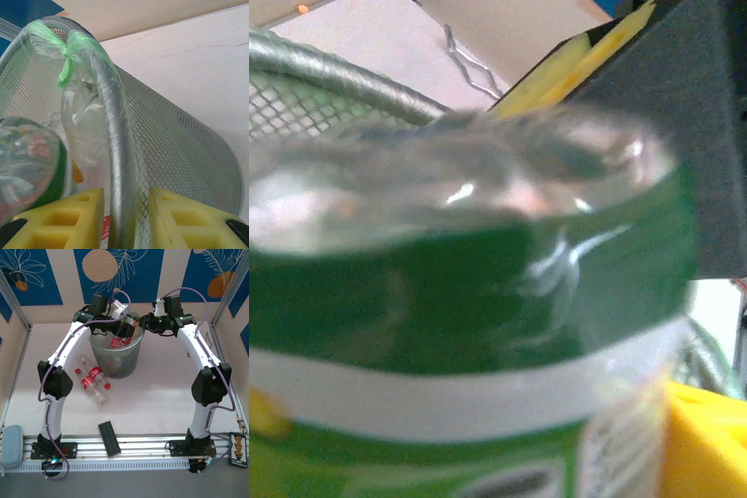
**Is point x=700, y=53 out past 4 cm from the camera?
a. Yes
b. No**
a.

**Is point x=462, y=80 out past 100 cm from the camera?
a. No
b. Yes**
a.

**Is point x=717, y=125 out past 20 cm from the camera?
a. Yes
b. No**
b.

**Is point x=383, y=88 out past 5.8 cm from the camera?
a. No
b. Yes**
b.

